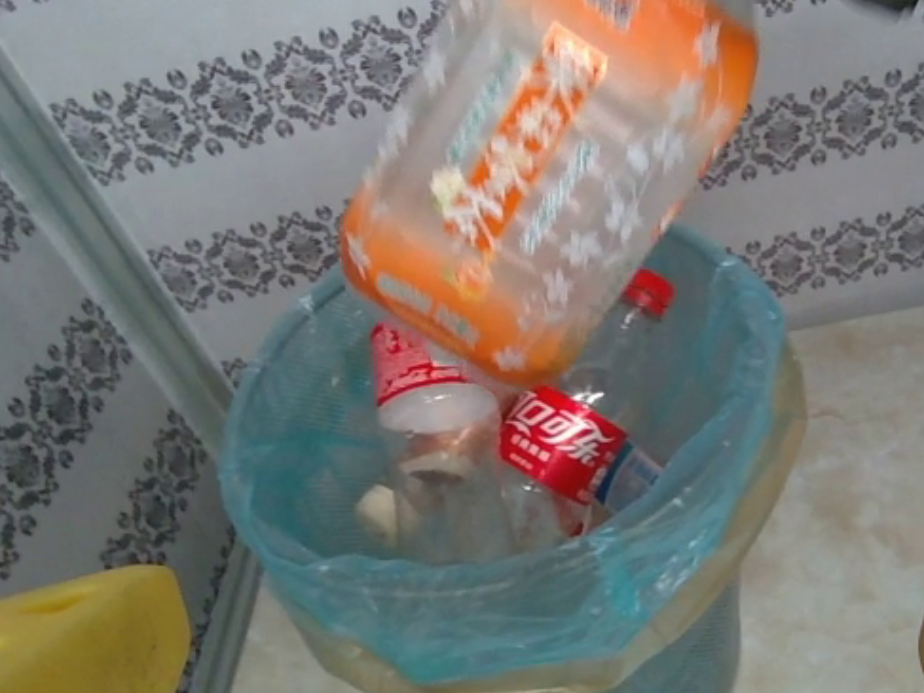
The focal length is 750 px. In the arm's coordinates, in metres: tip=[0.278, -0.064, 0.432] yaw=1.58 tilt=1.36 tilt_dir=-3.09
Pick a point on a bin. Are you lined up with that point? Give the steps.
Bin: pixel (739, 483)
Where the gripper would land if lowered straight down: below the picture
Gap right in the picture ~ 0.047 m
Gap up in the picture ~ 0.151 m
Picture right, in the arm's axes = (cos(yaw), sin(yaw)) = (cos(1.58), sin(1.58)) = (-0.009, 1.000)
Picture up, in the arm's axes = (-sin(yaw), cos(yaw)) = (-1.000, -0.009)
Move = gap right * picture right + gap up * picture up = 0.047 * (-0.009, 1.000) + 0.151 * (-1.000, -0.009) = (-0.151, 0.046) m
Goal = tip + move = (0.278, -0.064) + (-0.151, 0.046) = (0.127, -0.018) m
Length of the move = sqrt((-0.151)**2 + 0.046**2) = 0.158 m
Lined up (within 0.02 m)? 0.158 >= 0.02, so no
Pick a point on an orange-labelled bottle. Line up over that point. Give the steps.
Orange-labelled bottle: pixel (553, 141)
Where the gripper would land if lowered straight down: below the picture
Gap right in the picture ~ -0.002 m
Gap up in the picture ~ 0.163 m
Picture right, in the arm's axes = (cos(yaw), sin(yaw)) = (cos(1.58), sin(1.58)) = (-0.009, 1.000)
Picture up, in the arm's axes = (-sin(yaw), cos(yaw)) = (-1.000, -0.009)
Move = gap right * picture right + gap up * picture up = -0.002 * (-0.009, 1.000) + 0.163 * (-1.000, -0.009) = (-0.163, -0.003) m
Goal = tip + move = (0.278, -0.064) + (-0.163, -0.003) = (0.115, -0.067) m
Length of the move = sqrt((-0.163)**2 + (-0.003)**2) = 0.163 m
Lined up to begin with (within 0.02 m)? 0.163 >= 0.02, so no
